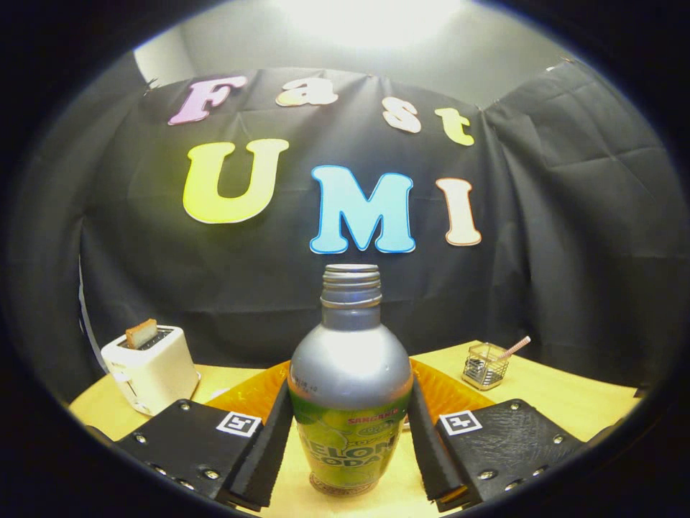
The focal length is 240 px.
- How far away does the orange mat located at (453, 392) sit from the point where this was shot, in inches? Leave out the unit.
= 3.4
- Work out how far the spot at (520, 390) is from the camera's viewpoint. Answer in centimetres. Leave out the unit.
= 29.7
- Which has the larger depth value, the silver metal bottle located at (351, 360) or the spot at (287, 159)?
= spot at (287, 159)
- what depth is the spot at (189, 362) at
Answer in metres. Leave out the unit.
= 0.355
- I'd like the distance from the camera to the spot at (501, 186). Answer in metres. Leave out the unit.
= 0.820
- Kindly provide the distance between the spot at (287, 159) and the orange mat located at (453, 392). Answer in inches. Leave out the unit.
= 26.6
